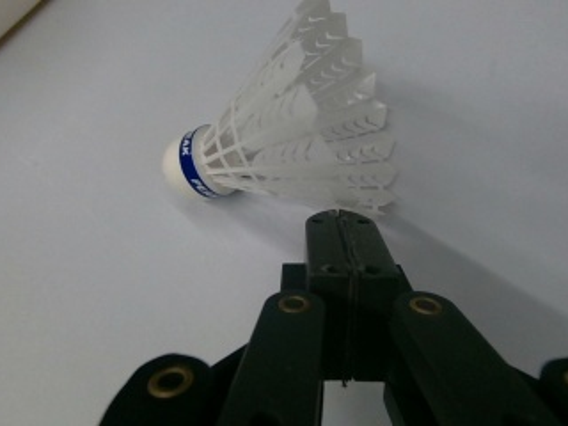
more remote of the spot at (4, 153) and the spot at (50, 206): spot at (4, 153)
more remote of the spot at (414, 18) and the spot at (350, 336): spot at (414, 18)
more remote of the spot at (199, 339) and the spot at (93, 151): spot at (93, 151)
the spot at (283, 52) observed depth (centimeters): 8.6
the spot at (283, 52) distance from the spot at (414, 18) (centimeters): 9.6
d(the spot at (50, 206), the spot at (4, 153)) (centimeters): 5.9
